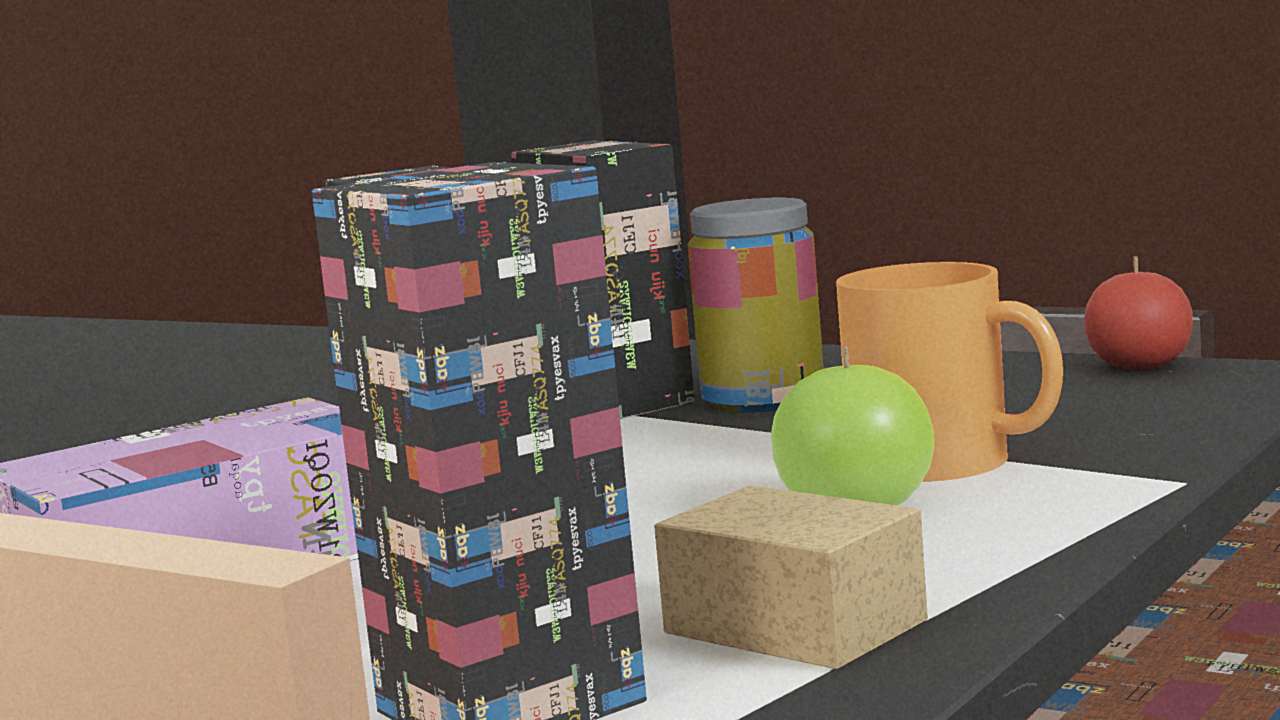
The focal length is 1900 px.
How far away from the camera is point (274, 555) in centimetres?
39.7

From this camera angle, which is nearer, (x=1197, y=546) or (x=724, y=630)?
(x=724, y=630)

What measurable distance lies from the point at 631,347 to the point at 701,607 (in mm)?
409

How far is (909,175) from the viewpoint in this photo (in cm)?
387.7

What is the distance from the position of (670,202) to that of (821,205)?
9.515ft

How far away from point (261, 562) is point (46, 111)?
5.25 m

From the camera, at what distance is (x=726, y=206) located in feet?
3.74

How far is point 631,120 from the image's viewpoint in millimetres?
2458

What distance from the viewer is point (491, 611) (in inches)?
25.43

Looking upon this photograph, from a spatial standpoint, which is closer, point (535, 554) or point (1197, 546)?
point (535, 554)

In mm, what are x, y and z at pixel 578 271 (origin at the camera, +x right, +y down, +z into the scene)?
(-21, -30, 652)

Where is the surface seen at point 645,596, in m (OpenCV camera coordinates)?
(0.002, 0.101, 0.808)

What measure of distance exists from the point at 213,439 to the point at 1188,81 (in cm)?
293.6

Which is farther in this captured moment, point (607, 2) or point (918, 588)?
point (607, 2)

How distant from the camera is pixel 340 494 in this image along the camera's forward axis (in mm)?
892

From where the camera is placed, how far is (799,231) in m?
1.12

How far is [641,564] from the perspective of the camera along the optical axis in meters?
0.85
